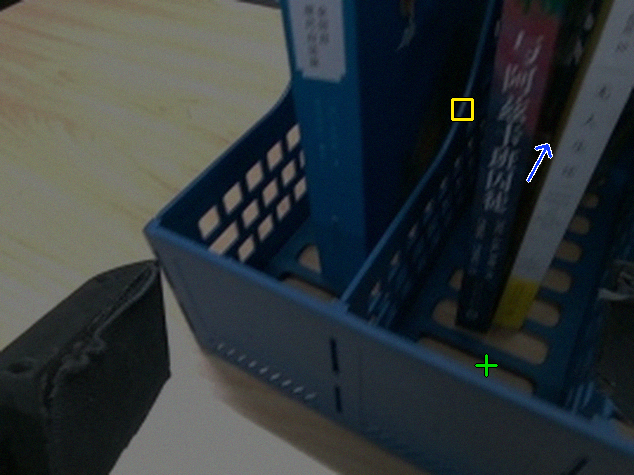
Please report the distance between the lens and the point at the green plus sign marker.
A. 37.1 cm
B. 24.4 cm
B
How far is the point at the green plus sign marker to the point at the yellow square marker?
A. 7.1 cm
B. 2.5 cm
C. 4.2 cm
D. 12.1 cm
D
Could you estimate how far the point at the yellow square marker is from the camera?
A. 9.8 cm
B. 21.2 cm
B
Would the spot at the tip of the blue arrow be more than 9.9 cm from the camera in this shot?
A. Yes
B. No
A
